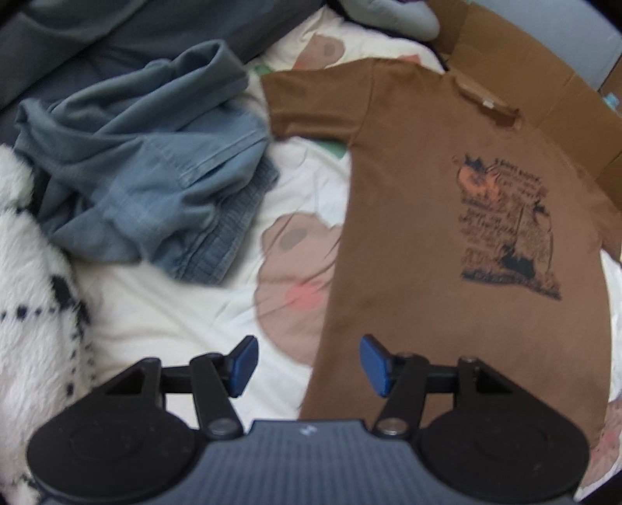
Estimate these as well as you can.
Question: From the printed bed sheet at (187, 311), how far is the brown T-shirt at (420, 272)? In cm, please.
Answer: 26.2

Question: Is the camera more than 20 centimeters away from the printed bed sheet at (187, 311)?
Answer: Yes.

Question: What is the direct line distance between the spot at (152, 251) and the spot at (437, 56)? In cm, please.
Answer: 66.6

